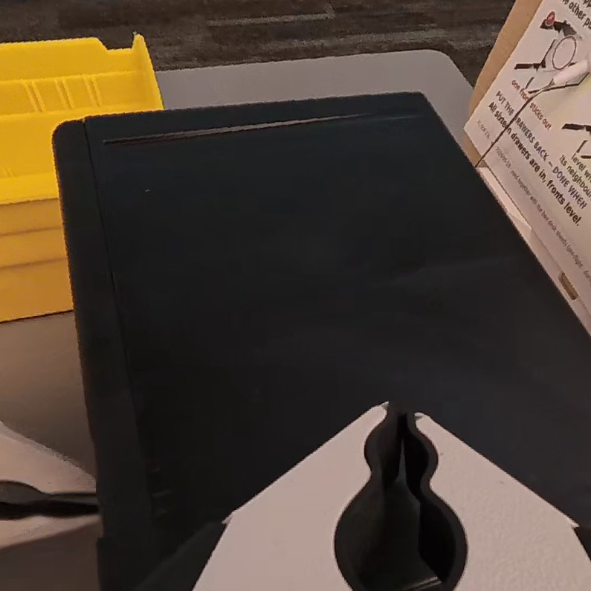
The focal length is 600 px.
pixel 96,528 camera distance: 38.2 centimetres
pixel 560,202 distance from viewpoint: 33.5 centimetres
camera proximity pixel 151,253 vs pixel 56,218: Pixel 151,253
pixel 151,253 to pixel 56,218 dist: 25.8 centimetres
